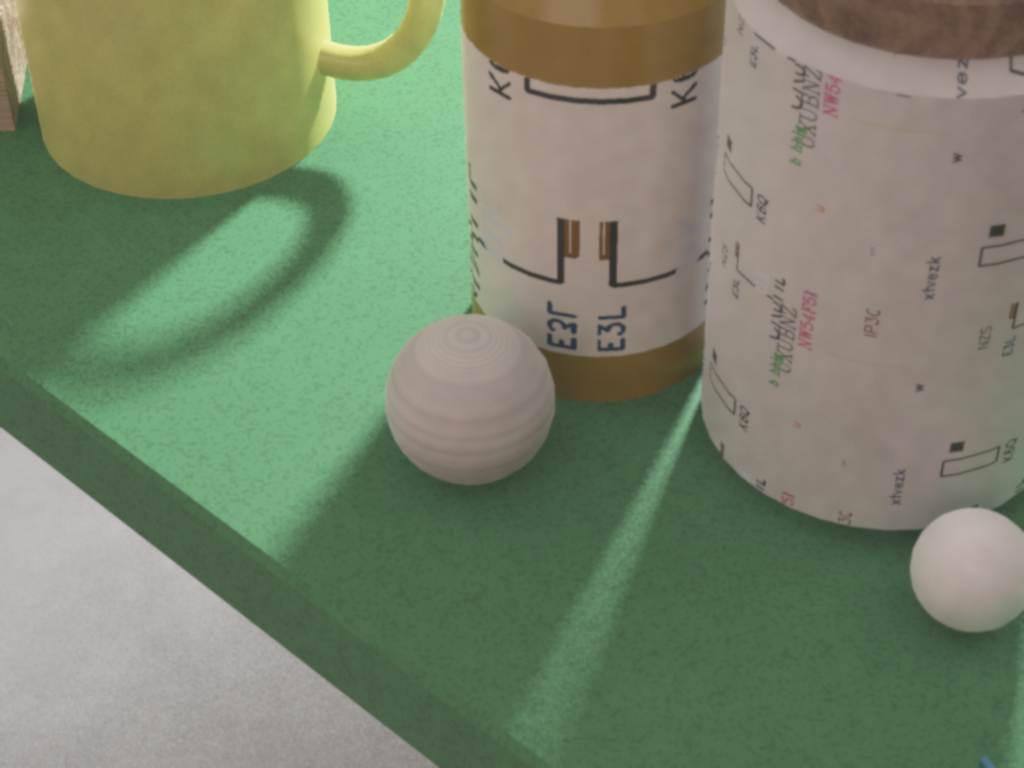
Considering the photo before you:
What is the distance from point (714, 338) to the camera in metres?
0.451

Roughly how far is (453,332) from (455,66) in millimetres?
177

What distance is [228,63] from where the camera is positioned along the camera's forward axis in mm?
530

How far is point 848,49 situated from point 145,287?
8.84 inches

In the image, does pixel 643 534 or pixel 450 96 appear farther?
pixel 450 96

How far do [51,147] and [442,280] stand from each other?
0.128 meters

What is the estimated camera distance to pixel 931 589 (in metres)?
0.418

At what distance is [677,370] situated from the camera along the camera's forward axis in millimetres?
489

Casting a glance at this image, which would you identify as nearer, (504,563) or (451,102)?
(504,563)

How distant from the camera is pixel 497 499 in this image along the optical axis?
463mm

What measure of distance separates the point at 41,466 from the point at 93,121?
50.29 inches

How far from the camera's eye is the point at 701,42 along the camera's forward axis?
1.402 ft

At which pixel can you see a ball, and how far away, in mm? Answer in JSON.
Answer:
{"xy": [470, 399], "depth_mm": 440}

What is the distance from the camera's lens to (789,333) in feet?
1.378

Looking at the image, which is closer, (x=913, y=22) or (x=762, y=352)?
(x=913, y=22)

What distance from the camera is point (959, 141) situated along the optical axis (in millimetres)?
374

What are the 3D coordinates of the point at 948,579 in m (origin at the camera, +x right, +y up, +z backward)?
(0.092, -0.041, -0.415)

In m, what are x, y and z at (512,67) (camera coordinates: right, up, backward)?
(0.000, 0.069, -0.431)
